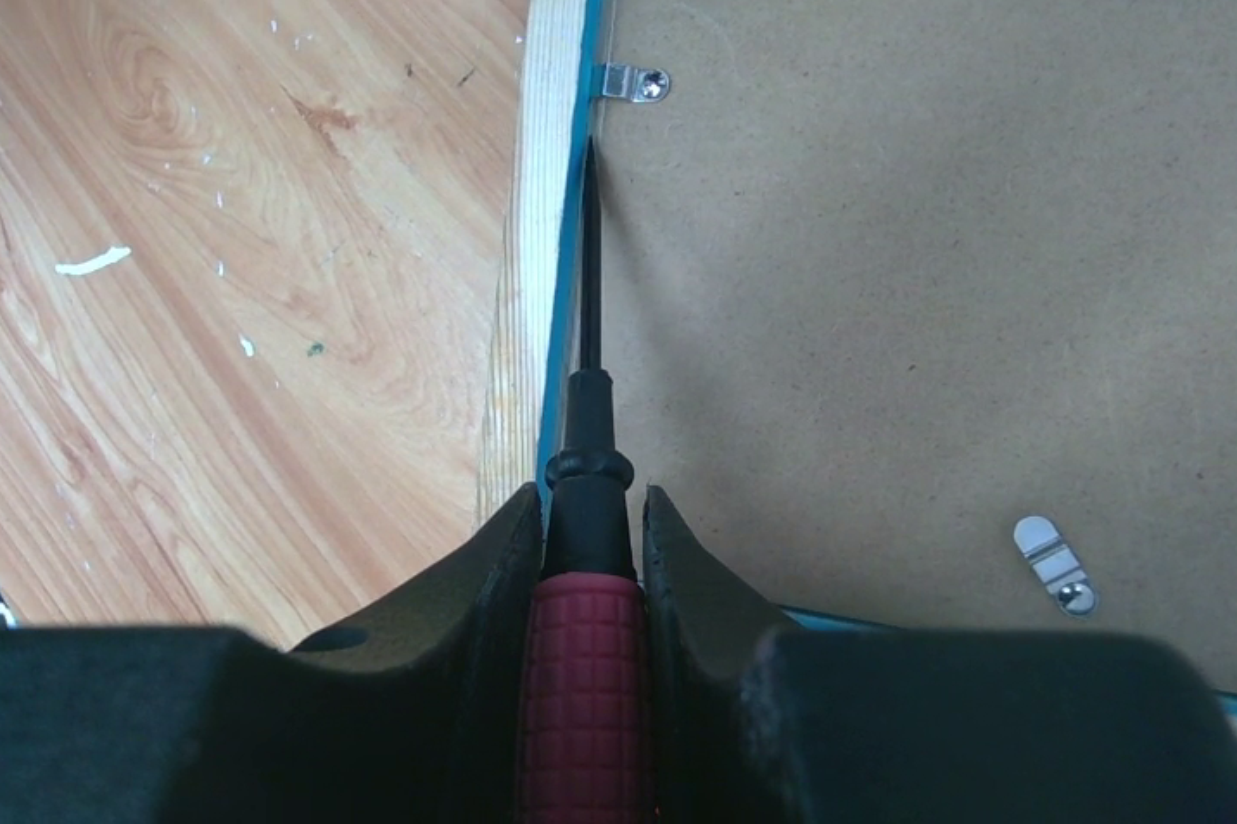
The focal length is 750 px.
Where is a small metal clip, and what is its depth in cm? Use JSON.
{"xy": [638, 85], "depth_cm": 17.5}
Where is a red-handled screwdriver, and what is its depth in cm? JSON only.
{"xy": [586, 686], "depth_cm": 10.2}
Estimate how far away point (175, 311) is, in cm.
23.2
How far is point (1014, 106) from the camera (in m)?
0.156
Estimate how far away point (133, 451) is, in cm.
23.8
